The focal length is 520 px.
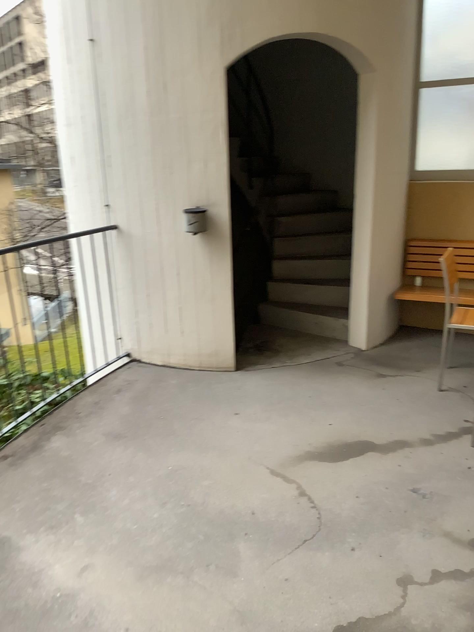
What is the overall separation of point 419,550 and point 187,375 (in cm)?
204

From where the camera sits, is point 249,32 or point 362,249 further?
point 362,249

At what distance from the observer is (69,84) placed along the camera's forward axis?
3.61 meters

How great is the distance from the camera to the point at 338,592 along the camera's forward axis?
179 centimetres

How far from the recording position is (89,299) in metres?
3.98

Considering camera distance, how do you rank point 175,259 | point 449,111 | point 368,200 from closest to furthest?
point 175,259, point 368,200, point 449,111

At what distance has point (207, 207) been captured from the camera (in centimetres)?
343

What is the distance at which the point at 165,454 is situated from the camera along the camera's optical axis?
2.68 metres

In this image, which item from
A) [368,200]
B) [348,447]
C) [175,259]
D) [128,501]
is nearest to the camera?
[128,501]

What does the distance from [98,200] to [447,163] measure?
2847 mm

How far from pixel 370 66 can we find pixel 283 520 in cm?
305

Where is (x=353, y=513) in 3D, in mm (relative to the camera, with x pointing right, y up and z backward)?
(489, -853, -2189)

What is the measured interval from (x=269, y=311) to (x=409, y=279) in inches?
49.2

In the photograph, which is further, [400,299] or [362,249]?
[400,299]

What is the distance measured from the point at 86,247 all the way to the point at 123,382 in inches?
42.6

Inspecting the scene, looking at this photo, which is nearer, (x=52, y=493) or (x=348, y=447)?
(x=52, y=493)

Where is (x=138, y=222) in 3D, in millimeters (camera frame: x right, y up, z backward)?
(-670, 596, -3598)

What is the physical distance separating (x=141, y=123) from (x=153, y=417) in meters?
1.87

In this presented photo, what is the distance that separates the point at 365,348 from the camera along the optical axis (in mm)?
4129

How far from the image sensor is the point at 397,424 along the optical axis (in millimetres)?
2914

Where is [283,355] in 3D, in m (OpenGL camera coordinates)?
(0.37, -0.36, -4.05)

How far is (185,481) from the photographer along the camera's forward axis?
244 cm

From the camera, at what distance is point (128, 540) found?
206cm
